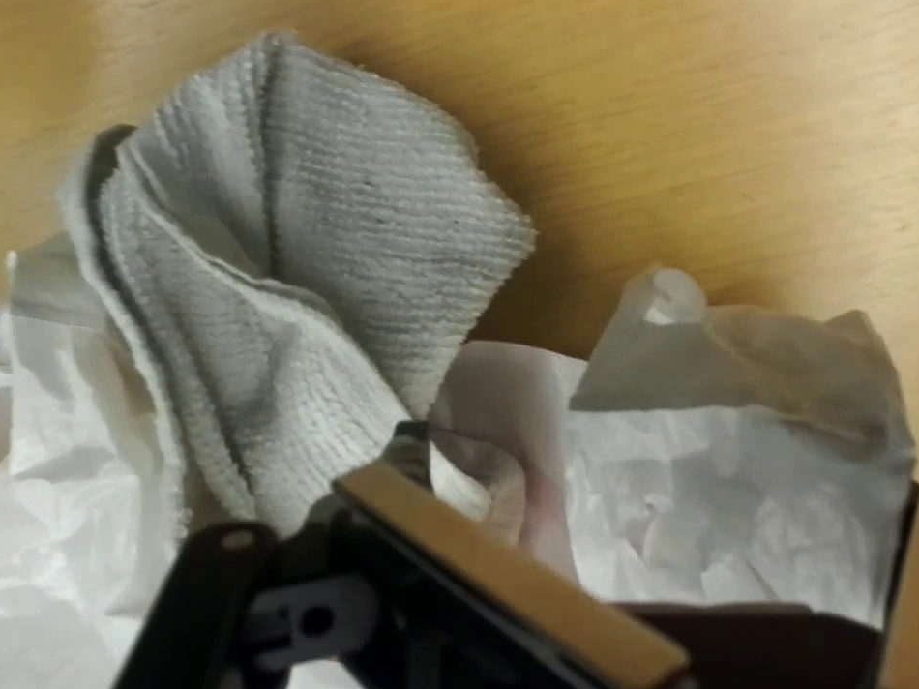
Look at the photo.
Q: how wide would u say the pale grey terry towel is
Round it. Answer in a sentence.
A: It's about 13 centimetres across.
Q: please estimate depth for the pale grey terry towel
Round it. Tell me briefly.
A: 24 centimetres, roughly.
